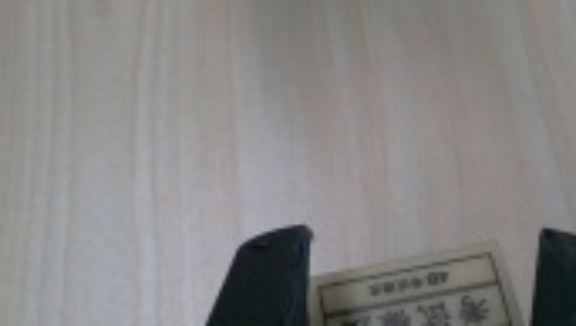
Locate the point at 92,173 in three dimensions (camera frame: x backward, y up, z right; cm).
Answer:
(-20.2, -0.3, -5.2)

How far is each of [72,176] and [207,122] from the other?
0.127 feet

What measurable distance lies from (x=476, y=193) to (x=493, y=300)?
8.8 centimetres

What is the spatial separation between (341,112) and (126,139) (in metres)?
0.059

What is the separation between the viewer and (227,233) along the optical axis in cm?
18.8

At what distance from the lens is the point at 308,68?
0.210 m

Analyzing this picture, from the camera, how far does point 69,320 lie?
182mm

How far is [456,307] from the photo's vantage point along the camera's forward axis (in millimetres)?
99

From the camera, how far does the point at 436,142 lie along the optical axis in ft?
0.632

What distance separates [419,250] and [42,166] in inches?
4.11

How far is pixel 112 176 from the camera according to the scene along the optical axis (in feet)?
0.658

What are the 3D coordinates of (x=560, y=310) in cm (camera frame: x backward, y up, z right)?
(-8.6, -1.8, 3.4)

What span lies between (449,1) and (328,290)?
13.5cm

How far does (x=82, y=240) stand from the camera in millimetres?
192

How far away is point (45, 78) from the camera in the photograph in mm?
220

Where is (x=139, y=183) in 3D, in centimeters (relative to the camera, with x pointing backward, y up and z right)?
(-19.8, -0.6, -3.9)

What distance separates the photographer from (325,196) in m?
0.189

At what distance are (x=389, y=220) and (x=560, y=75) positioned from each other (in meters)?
0.064
